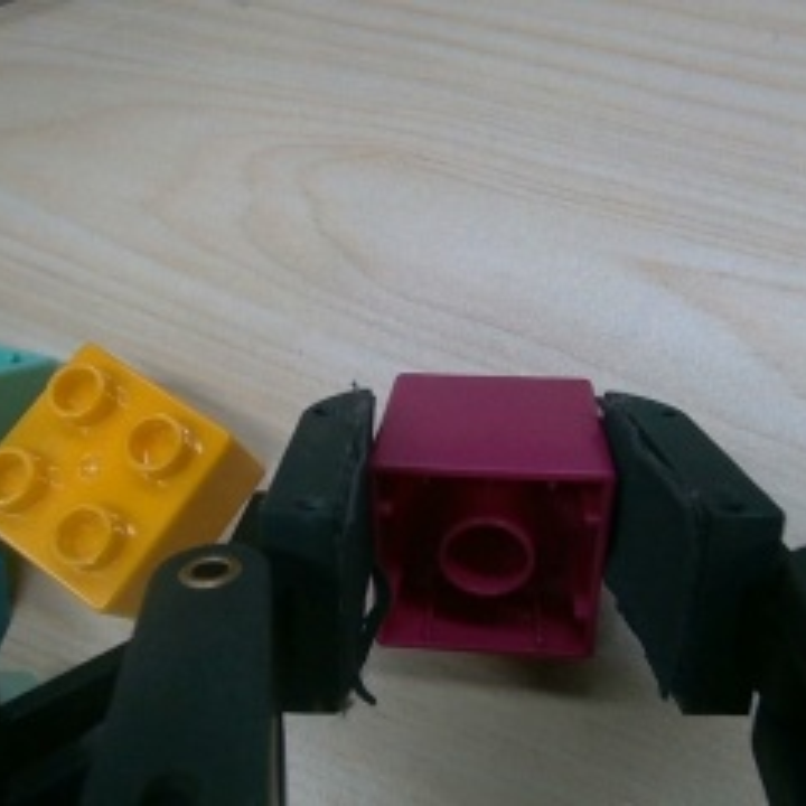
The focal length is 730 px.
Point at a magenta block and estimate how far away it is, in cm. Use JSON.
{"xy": [491, 468], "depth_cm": 8.3}
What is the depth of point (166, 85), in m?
0.163
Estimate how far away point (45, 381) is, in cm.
12.4
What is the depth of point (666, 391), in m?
0.128
